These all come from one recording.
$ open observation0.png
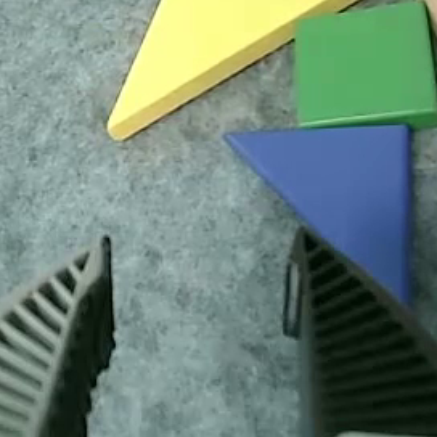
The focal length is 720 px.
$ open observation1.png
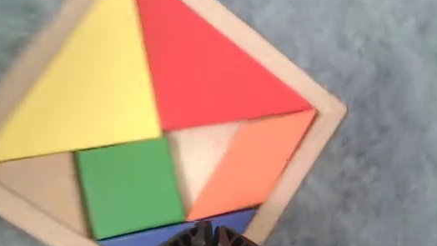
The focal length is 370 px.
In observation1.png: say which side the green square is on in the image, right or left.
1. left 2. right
1.
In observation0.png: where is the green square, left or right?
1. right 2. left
1.
